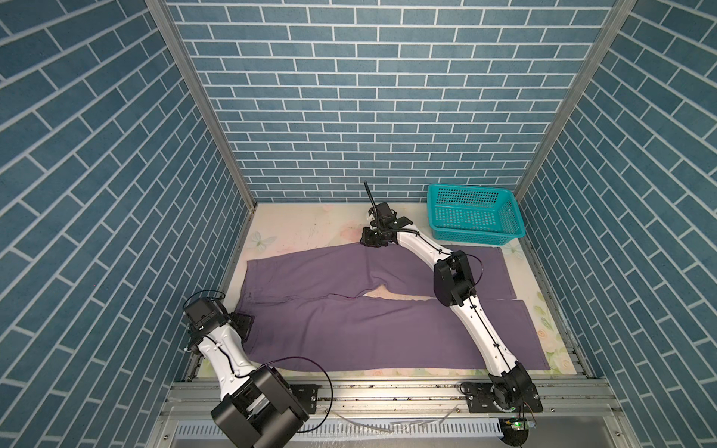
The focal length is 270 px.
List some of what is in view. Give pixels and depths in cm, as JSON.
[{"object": "teal plastic basket", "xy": [465, 216], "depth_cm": 119.2}, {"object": "right green circuit board", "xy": [517, 425], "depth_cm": 73.0}]
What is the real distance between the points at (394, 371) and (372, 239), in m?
0.42
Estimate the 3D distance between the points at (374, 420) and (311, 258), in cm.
55.4
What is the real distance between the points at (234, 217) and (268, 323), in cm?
49.7
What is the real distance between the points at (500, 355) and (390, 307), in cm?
35.3
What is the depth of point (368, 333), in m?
0.86
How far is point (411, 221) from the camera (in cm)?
85.3
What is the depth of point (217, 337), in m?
0.53
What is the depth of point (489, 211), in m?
1.21
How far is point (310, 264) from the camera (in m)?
1.03
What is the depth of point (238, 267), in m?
1.03
